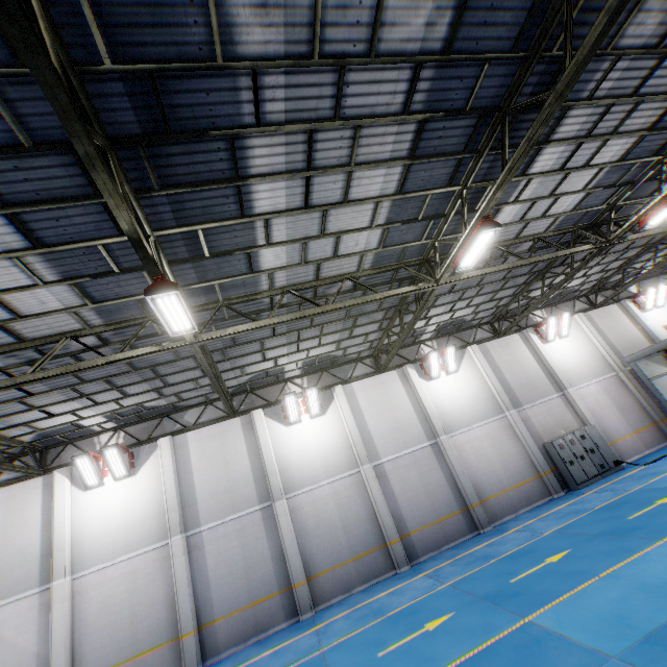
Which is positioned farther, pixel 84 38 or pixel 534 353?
pixel 534 353

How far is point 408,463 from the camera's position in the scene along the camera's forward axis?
15.3 metres

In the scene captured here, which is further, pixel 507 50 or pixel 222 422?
pixel 222 422

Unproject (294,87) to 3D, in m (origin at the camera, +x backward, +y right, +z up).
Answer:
(-5.40, -0.63, 3.99)

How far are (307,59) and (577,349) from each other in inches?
836

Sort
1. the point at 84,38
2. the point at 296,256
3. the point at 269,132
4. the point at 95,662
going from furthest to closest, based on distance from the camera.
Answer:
the point at 95,662
the point at 296,256
the point at 269,132
the point at 84,38

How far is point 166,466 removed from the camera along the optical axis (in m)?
13.9

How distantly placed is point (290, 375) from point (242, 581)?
27.3 feet

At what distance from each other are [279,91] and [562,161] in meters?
8.28

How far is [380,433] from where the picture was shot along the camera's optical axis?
1584cm

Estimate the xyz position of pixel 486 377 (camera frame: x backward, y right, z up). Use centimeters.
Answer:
(-1775, 813, -236)

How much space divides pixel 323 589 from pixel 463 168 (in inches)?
590

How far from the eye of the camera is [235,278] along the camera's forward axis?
28.9ft

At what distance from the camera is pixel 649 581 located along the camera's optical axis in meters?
6.38

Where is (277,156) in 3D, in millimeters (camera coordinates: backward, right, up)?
(-6340, -1060, 3358)

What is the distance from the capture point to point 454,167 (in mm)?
8117

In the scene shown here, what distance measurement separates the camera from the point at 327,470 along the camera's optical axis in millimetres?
14766

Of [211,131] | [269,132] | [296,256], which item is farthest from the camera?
[296,256]

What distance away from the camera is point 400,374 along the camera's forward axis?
17406 millimetres

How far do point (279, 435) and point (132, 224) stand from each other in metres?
11.9

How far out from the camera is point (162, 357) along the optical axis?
11.1 m

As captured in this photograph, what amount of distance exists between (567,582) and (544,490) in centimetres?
928

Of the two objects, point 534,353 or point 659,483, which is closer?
point 659,483
